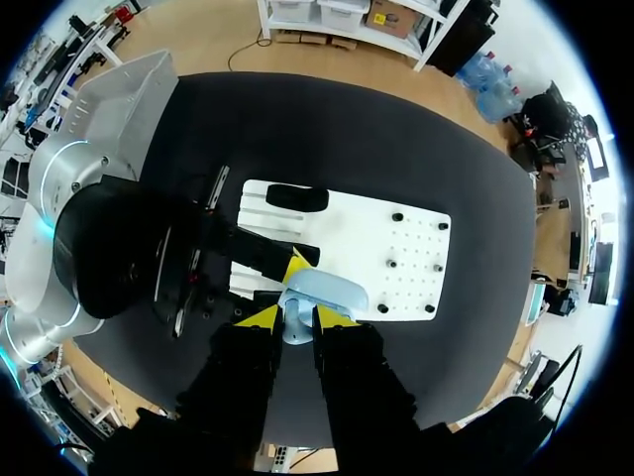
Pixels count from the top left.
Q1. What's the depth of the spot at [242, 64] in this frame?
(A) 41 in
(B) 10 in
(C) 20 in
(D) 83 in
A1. A

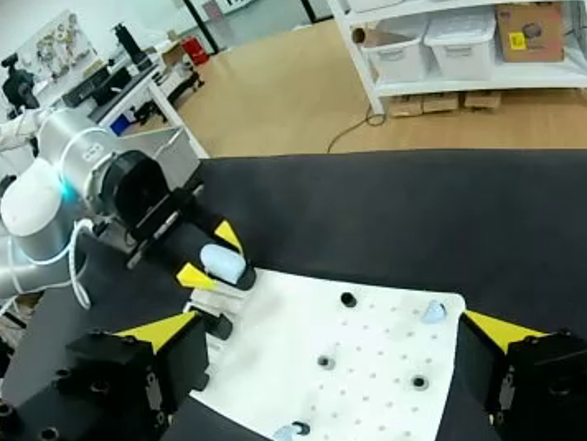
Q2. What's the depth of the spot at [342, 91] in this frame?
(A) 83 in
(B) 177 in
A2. A

